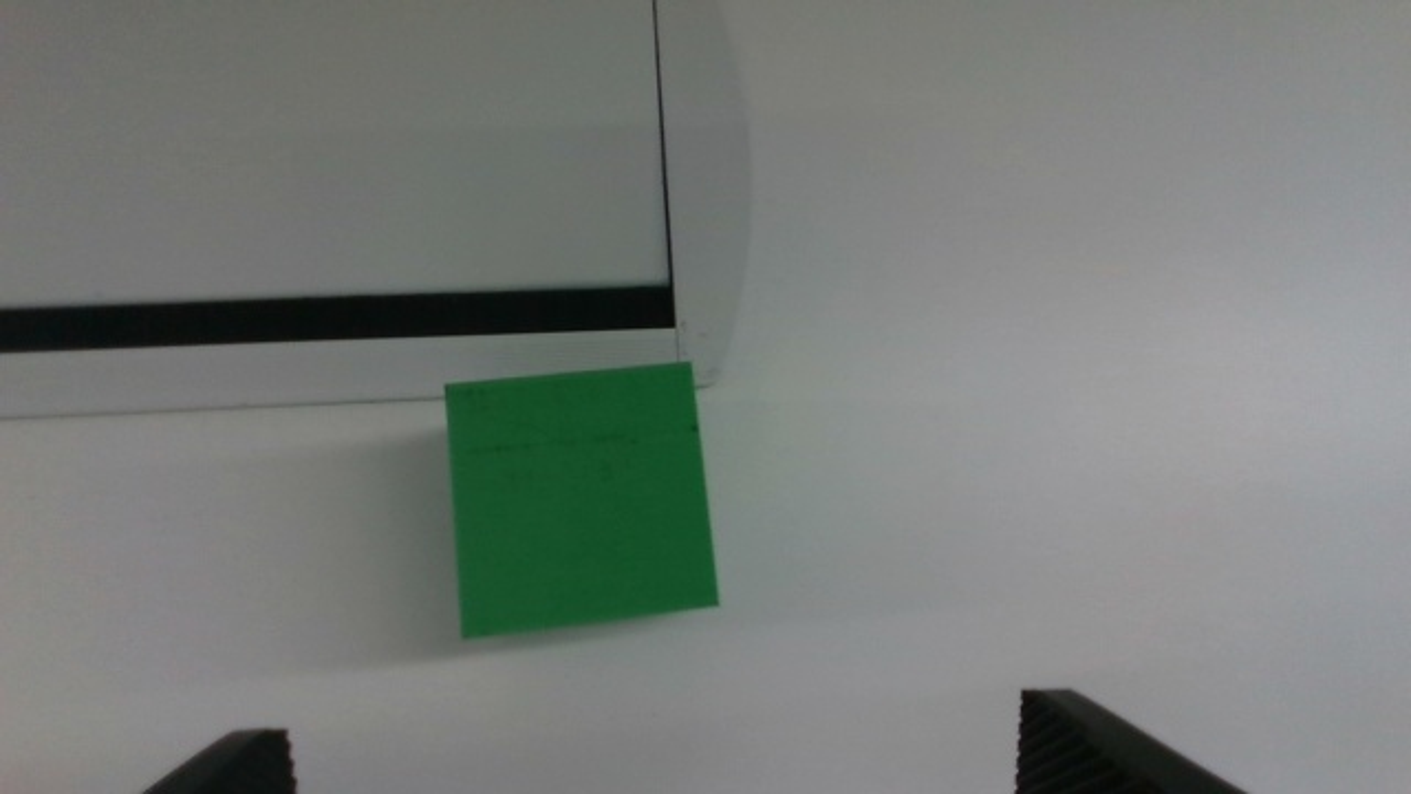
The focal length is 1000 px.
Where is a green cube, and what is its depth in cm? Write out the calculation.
Pixel: (578, 501)
Edge pixels: (453, 511), (703, 486)
Apparent span = √((703 - 453)² + (511 - 486)²) = 251 px
True span ≈ 5.1 cm
Depth = focal length × true span / apparent span = 1000 × 5.1 / 251 = 20.3 cm
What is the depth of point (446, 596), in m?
0.239
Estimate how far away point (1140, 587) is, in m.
0.253
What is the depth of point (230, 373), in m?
0.244
